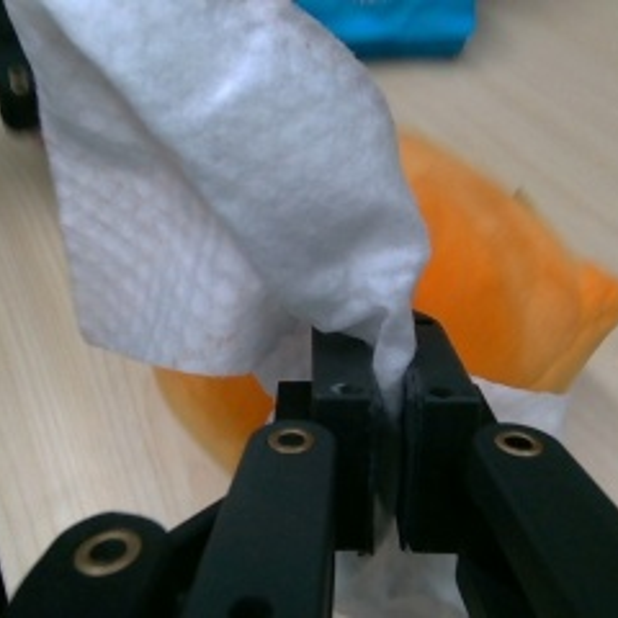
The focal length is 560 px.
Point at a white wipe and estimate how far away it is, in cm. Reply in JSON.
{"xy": [222, 194], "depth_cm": 7.9}
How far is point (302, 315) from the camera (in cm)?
9.1
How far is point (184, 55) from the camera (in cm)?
7.2
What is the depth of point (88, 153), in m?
0.09
